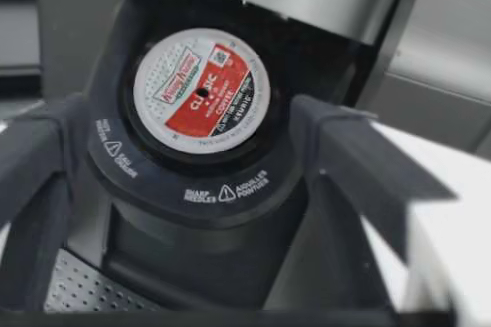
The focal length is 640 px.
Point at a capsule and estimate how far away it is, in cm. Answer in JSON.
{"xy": [194, 86], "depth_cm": 23.6}
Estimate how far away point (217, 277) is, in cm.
41.4
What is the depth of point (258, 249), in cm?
37.8
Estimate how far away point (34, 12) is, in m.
0.706
